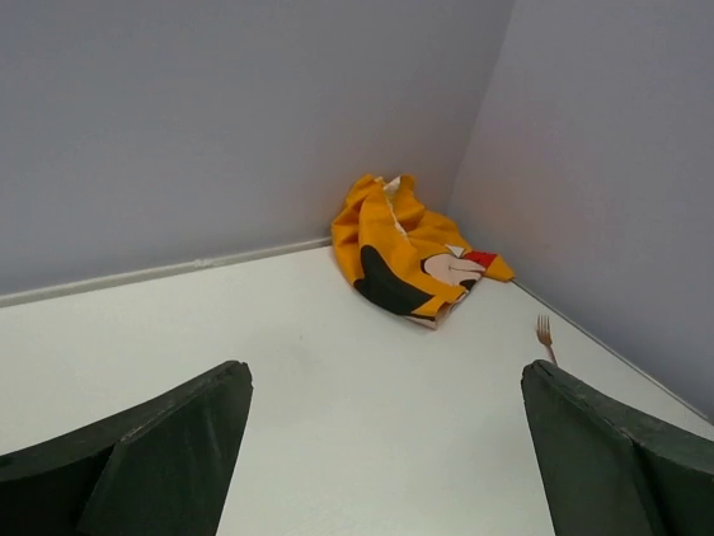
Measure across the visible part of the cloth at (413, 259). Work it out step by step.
Real size ~ 27.6 cm
Opposite edges: (346, 198), (459, 301)
Size in the image = sqrt((459 - 346)**2 + (301 - 198)**2) = 153 px
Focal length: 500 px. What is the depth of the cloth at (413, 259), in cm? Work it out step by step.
Depth = focal length * real size / size in the image = 500 * 27.6 / 153 = 90.2 cm
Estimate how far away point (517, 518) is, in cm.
52.8
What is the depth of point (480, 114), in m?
0.987
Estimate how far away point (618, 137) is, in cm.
80.4
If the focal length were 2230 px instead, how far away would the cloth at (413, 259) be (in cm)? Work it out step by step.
Depth = focal length * real size / size in the image = 2230 * 27.6 / 153 = 402.3 cm
